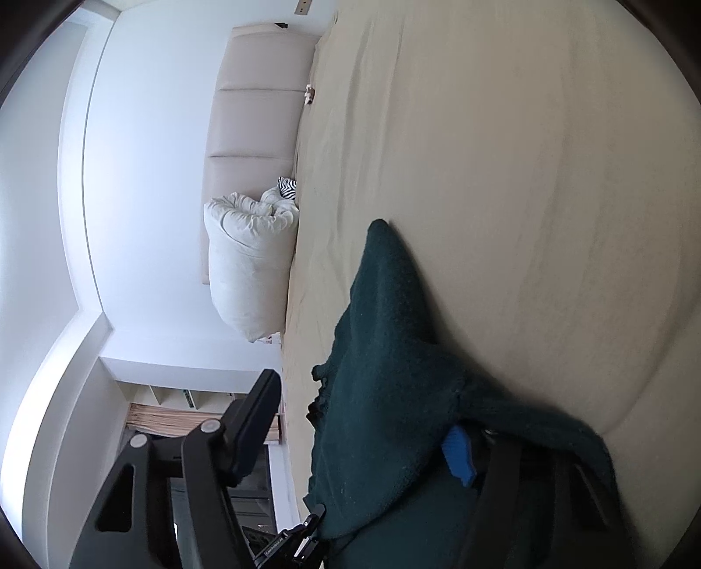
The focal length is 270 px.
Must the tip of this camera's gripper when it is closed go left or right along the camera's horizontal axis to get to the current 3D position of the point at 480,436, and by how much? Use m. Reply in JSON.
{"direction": "right", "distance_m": 0.042}

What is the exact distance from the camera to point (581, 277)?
50 mm

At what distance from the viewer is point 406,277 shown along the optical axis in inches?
5.95

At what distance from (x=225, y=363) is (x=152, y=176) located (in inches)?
62.05

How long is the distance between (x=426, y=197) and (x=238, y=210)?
118.8 centimetres

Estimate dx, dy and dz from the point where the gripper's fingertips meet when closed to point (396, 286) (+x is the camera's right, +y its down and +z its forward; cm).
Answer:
(2.4, -4.5, 2.4)

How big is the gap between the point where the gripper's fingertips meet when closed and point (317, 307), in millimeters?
368

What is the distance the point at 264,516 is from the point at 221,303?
201.3 cm

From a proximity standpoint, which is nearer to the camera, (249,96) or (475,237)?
(475,237)

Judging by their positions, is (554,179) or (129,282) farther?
(129,282)

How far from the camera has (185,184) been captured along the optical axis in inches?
58.06

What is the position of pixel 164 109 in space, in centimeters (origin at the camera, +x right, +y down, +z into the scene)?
(-129.1, -132.3, 113.5)

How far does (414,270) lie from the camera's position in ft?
0.493

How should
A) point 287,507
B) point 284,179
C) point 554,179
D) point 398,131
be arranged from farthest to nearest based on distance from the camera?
point 287,507 > point 284,179 > point 398,131 > point 554,179

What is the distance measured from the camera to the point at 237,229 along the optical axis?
1.004m

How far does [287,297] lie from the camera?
1212 millimetres

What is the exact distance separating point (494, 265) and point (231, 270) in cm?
116.1

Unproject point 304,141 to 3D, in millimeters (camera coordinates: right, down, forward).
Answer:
(-213, -718, 1041)

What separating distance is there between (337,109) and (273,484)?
8.692 ft

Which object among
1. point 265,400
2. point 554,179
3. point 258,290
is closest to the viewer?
point 554,179

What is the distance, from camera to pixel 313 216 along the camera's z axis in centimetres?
59.7

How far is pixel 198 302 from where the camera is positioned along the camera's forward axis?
194.0 cm

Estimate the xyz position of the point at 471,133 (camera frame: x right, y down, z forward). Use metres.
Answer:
(0.051, -0.072, 0.090)

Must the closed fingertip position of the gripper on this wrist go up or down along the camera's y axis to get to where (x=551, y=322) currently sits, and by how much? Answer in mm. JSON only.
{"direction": "up", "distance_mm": 30}

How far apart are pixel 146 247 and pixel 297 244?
1514 mm

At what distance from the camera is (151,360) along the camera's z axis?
176.5 cm
